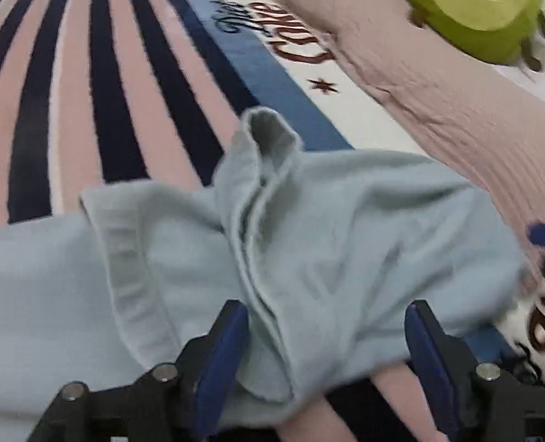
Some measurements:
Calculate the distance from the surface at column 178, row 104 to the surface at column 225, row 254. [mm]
Approximately 170 millimetres
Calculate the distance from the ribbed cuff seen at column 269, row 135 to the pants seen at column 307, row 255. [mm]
Approximately 71 millimetres
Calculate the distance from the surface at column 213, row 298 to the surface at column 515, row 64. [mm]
Approximately 677 millimetres
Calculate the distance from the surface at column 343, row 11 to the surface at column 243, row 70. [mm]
Approximately 233 millimetres
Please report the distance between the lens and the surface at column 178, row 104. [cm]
Approximately 28.2 centimetres
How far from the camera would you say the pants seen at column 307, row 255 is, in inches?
Approximately 7.2 inches
